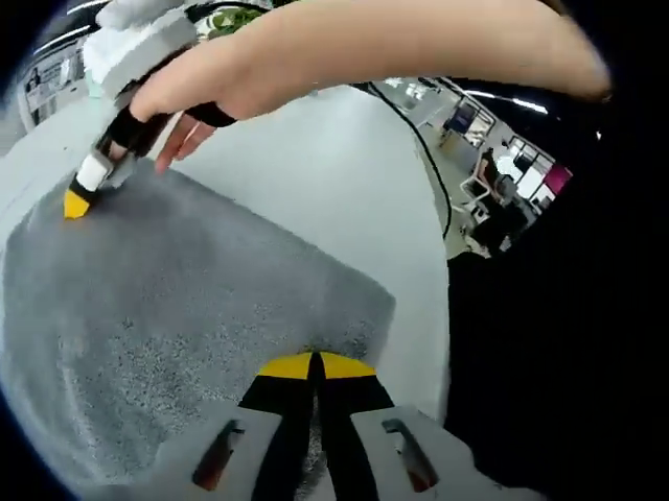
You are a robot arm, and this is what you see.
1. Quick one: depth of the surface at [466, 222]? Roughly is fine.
About 204 centimetres.
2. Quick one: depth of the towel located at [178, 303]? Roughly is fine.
About 11 centimetres.
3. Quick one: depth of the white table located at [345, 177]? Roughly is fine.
About 27 centimetres.
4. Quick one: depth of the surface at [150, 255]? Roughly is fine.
About 11 centimetres.
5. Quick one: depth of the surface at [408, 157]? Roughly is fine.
About 44 centimetres.
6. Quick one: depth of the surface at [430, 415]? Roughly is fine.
About 12 centimetres.
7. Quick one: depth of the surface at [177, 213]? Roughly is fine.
Roughly 14 centimetres.
